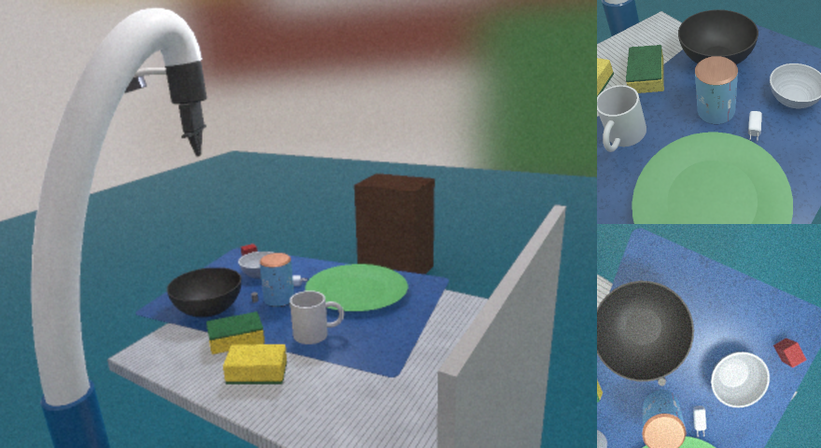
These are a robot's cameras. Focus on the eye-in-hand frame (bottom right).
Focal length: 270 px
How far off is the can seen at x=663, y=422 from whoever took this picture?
43.0 centimetres
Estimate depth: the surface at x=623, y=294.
45.0 centimetres
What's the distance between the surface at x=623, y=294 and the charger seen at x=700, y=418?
28.7 centimetres
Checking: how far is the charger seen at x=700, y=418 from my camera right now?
54.0 centimetres
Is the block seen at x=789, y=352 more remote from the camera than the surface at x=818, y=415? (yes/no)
No
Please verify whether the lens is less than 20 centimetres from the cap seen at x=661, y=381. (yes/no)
No
